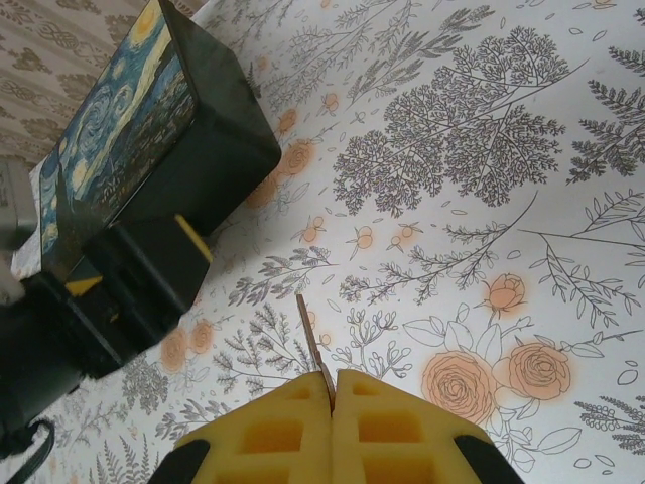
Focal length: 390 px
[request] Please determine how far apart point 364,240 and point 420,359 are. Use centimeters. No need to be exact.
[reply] 8 cm
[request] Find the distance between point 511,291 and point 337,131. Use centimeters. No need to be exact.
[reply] 17 cm
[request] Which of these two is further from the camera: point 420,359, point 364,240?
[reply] Point 364,240
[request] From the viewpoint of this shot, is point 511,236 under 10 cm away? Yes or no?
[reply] No
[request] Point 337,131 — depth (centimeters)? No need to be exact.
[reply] 30 cm
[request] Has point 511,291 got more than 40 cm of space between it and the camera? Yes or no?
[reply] No
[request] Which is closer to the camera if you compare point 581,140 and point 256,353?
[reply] Point 581,140
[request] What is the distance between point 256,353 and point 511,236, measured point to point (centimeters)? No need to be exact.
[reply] 20 cm
